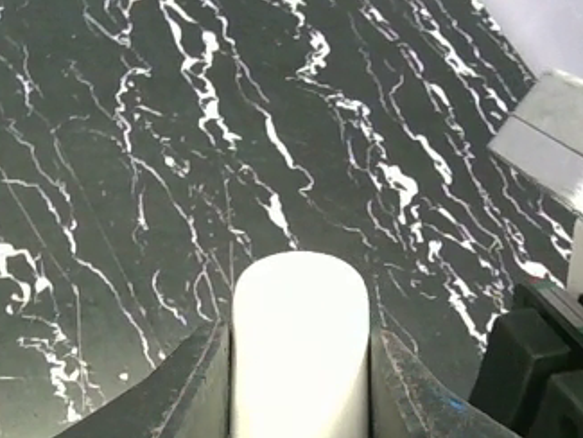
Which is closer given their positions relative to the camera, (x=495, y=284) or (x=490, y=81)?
(x=495, y=284)

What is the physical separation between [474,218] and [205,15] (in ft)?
0.93

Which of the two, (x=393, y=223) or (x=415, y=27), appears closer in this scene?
(x=393, y=223)

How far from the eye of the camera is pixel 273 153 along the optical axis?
54.8 centimetres

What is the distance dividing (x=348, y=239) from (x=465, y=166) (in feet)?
0.54

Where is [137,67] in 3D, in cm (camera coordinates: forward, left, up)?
(53.7, 11.5, 11.3)

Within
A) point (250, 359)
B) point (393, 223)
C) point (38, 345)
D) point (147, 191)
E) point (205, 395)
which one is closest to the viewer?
point (205, 395)

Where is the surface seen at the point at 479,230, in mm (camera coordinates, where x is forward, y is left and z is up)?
(598, -161, -10)

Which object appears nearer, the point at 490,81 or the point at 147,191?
the point at 147,191

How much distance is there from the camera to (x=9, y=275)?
41.5 centimetres

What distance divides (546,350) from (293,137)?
0.42 meters

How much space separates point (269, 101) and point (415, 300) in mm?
197

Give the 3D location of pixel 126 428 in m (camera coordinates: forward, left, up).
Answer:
(0.089, 0.021, -0.027)

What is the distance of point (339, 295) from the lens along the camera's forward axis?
0.13 m

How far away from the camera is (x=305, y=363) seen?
0.425ft

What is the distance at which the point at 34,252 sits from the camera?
1.407 feet

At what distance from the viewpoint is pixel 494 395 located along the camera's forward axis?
0.18 m

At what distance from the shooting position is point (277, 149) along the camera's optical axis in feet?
1.81

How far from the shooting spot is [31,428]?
0.38 m

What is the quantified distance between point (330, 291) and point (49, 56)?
43.6 centimetres

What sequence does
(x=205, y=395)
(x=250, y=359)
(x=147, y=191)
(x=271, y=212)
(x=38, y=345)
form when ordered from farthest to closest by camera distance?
(x=271, y=212) > (x=147, y=191) > (x=38, y=345) > (x=250, y=359) > (x=205, y=395)

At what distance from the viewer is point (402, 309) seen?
1.706 feet

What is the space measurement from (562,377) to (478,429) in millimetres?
74
